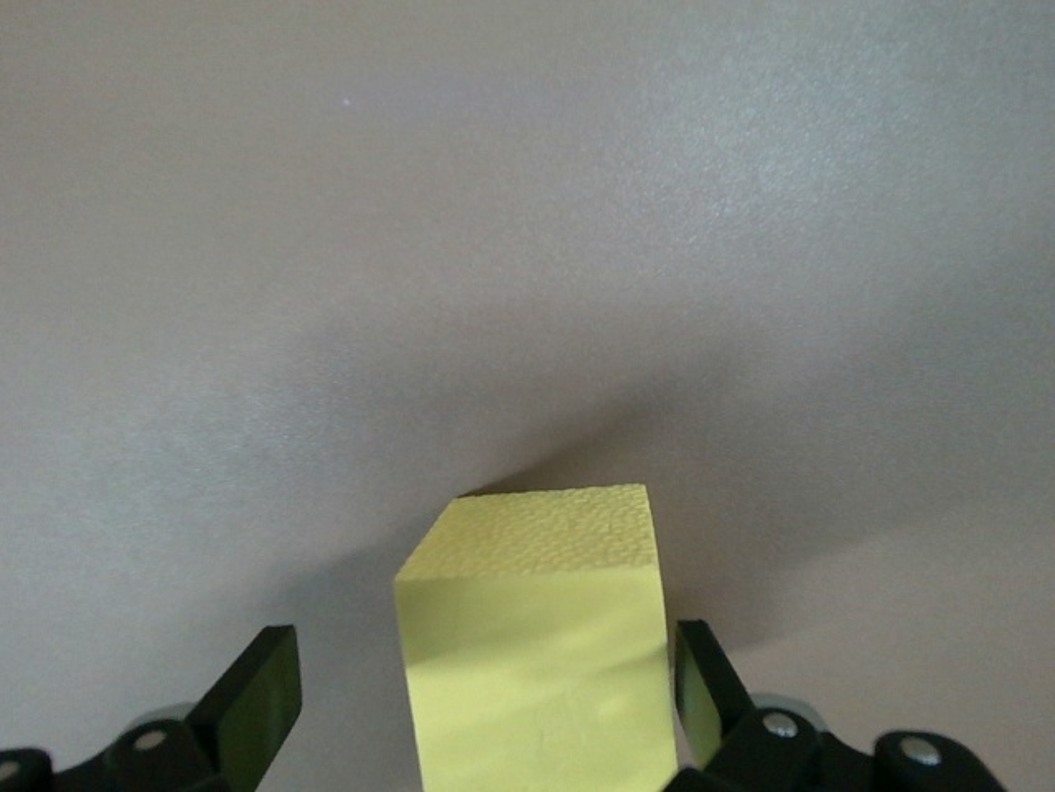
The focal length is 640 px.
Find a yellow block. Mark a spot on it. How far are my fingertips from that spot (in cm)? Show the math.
Where the fingertips would meet: at (489, 631), depth ≈ 16.4 cm
Yellow block: at (533, 622), depth ≈ 13.8 cm
Forward = object depth - fingertip depth = 13.8 - 16.4 = -2.6 cm
Right of the fingertips ≈ 1.1 cm
Down from the fingertips ≈ -1.1 cm
Straight-line distance = √(forward² + right² + down²) = √((-2.6)² + 1.1² + (-1.1)²) = 3.0 cm
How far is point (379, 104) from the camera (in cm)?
18.0
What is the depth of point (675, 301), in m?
0.18
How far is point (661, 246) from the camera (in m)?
0.18
